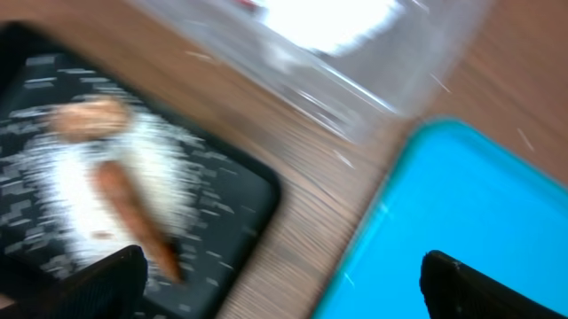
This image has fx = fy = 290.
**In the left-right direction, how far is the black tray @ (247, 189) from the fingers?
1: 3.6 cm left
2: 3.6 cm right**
1

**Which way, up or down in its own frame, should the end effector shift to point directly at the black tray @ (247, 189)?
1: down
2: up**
1

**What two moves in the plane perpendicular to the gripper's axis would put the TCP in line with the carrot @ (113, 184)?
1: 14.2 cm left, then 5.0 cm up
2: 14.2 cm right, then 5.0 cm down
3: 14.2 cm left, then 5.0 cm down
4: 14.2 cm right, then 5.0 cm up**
3

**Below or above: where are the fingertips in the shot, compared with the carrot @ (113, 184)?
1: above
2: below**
2

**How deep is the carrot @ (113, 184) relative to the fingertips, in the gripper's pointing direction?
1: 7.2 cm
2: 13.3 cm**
2

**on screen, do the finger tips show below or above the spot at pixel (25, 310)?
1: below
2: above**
2

